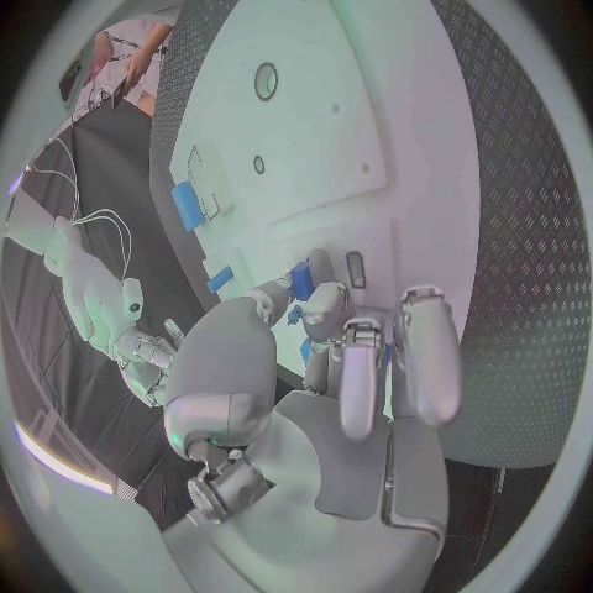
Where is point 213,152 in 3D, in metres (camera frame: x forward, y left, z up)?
(0.135, 0.089, 0.121)

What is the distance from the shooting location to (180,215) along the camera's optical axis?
0.203m

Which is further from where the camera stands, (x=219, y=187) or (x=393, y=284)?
(x=219, y=187)

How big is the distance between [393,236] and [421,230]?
0.017 meters

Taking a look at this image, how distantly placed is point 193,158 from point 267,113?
0.110 m

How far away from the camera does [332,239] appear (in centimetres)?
11.2

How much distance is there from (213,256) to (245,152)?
0.606 feet

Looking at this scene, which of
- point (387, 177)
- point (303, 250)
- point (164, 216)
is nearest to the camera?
point (387, 177)

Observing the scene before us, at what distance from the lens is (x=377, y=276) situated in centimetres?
10.3

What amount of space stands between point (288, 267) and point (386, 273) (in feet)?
0.289

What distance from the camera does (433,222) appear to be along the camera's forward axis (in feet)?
0.229

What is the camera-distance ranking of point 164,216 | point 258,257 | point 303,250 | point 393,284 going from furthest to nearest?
point 164,216
point 258,257
point 303,250
point 393,284

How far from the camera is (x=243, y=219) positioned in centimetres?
16.6

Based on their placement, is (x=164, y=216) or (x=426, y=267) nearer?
(x=426, y=267)

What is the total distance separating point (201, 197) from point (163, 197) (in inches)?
12.59

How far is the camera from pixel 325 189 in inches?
3.69

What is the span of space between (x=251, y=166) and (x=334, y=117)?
7.8 centimetres

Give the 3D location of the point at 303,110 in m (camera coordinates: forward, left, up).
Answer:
(0.074, -0.003, 0.088)

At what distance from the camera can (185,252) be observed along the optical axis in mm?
408

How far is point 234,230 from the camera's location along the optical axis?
18.8 centimetres

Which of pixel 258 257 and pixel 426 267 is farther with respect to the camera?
pixel 258 257

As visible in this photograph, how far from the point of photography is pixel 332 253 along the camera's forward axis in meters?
0.117

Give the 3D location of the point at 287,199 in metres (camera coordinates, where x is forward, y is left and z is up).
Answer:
(0.115, 0.009, 0.058)
